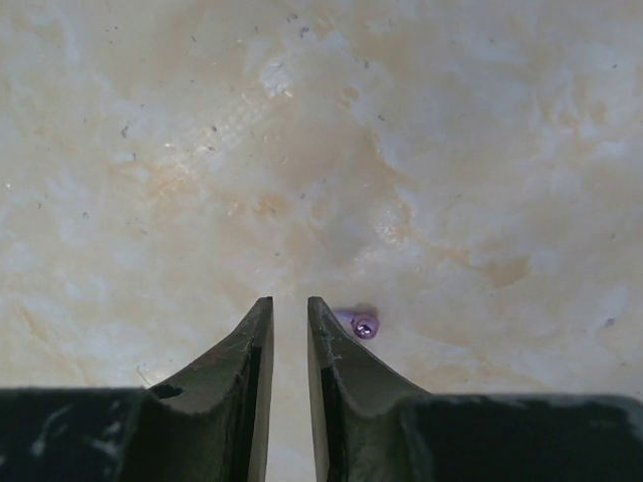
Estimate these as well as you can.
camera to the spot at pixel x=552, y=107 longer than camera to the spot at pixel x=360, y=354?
yes

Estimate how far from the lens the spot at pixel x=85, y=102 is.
18.4 centimeters

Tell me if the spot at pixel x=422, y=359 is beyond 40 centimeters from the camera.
no

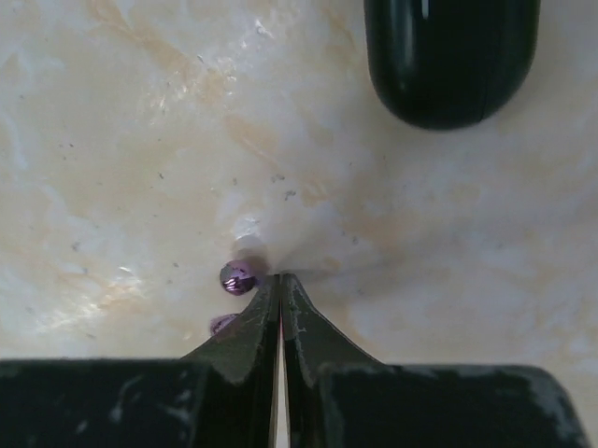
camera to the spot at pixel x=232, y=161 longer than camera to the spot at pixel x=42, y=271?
no

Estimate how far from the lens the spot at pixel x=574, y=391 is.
16.4 centimeters

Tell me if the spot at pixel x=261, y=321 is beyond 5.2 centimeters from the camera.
yes

